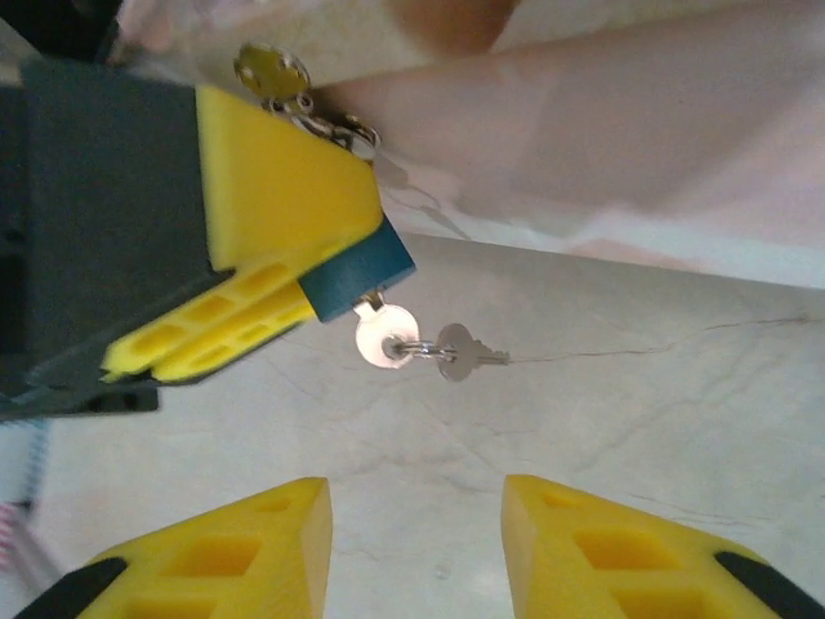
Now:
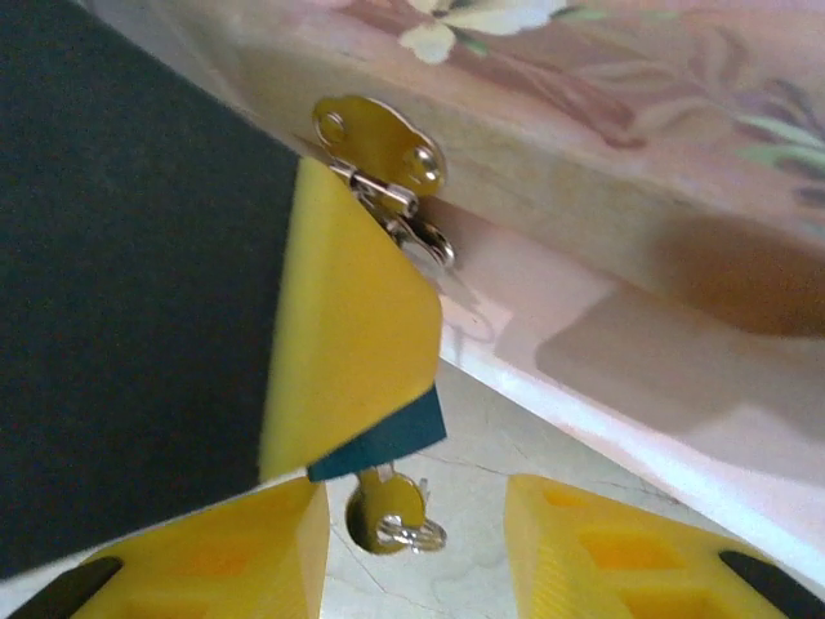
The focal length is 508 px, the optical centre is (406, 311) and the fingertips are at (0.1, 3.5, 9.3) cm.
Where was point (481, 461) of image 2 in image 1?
[581, 348]
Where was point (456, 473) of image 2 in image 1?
[560, 366]
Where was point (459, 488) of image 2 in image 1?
[568, 379]
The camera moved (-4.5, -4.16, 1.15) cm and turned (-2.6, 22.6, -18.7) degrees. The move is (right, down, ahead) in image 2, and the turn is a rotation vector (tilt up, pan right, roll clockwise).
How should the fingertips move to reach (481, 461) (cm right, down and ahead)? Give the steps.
Match in image 1: (581, 348)
Lens distortion: small
Without the rotation = (581, 348) rotated by (2.6, -22.6, 18.7) degrees = (361, 343)
Disparity in x = 361 - 481 = -120 px
Pixels from centre = 361 - 406 = -45 px
Depth = (focal length * move right - pixels from centre * move ahead) / disparity = (508 * (-4.5) - (-45) * 1.15) / (-120) = (-2286 - (-51.75)) / (-120) = -2234.25 / (-120) = 18.6 cm
Right of the camera = (x - centre x) * depth / focal length = (481 - 406) * 18.6 / 508 = 2.7 cm
Down from the camera = (y - centre y) * depth / focal length = (461 - 311) * 18.6 / 508 = 5.5 cm
From the fingertips = (right, down, depth) - fingertips = (2.7, 5.5, 18.6) - (0.1, 3.5, 9.3) = (2.6, 2.0, 9.3) cm
If I closed now, would that point be between the fingertips? no
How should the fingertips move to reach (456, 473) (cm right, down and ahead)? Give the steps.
Match in image 1: (560, 366)
Lens distortion: small
Without the rotation = (560, 366) rotated by (2.6, -22.6, 18.7) degrees = (337, 354)
Disparity in x = 337 - 456 = -119 px
Pixels from centre = 337 - 406 = -69 px
Depth = (focal length * move right - pixels from centre * move ahead) / disparity = (508 * (-4.5) - (-69) * 1.15) / (-119) = (-2286 - (-79.35)) / (-119) = -2206.65 / (-119) = 18.5 cm
Right of the camera = (x - centre x) * depth / focal length = (456 - 406) * 18.5 / 508 = 1.8 cm
Down from the camera = (y - centre y) * depth / focal length = (473 - 311) * 18.5 / 508 = 5.9 cm
From the fingertips = (right, down, depth) - fingertips = (1.8, 5.9, 18.5) - (0.1, 3.5, 9.3) = (1.7, 2.4, 9.2) cm
If I closed now, would that point be between the fingertips? no
